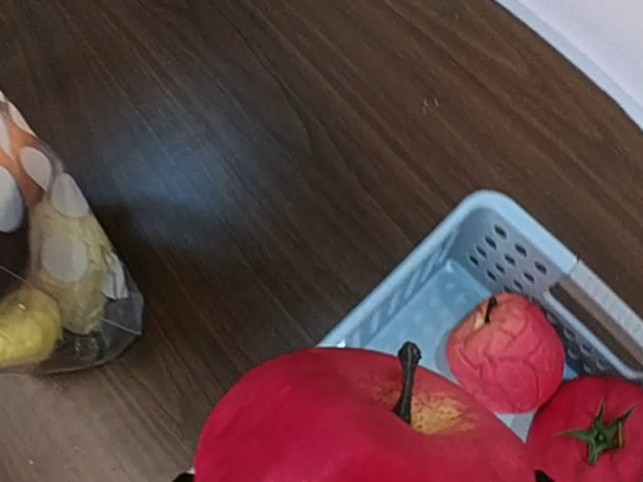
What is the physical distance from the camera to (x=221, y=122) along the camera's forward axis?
35.0 cm

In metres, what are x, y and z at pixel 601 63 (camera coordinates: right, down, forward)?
(0.258, -0.168, 0.366)

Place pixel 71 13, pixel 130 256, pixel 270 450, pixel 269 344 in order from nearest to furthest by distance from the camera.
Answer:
1. pixel 270 450
2. pixel 269 344
3. pixel 130 256
4. pixel 71 13

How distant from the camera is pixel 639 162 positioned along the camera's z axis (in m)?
0.331

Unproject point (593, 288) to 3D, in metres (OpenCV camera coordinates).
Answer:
(0.138, 0.024, 0.213)

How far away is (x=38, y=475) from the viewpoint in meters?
0.265

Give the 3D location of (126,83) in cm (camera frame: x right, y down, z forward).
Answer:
(-16.8, -13.5, 36.9)

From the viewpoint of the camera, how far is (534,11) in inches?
15.29

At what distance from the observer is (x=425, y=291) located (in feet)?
0.971

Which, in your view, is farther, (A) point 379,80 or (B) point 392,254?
(A) point 379,80

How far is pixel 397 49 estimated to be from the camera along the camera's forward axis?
37.0cm

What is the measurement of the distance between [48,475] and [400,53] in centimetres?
42.1

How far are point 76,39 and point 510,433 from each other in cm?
47.8

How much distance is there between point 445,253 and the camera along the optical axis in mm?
264

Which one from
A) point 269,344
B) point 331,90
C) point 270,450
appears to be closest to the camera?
point 270,450

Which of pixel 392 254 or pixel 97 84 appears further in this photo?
pixel 97 84

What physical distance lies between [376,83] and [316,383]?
317mm

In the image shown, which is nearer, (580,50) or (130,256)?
(130,256)

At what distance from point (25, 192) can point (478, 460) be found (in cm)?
23.5

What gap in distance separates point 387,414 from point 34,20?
537 mm

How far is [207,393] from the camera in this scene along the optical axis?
0.284 metres

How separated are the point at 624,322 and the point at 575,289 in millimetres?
32

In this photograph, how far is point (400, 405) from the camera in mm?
85
